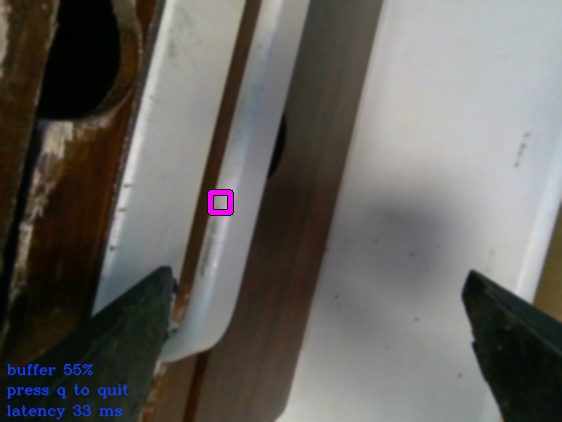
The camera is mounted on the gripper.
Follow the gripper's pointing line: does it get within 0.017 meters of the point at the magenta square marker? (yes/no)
no
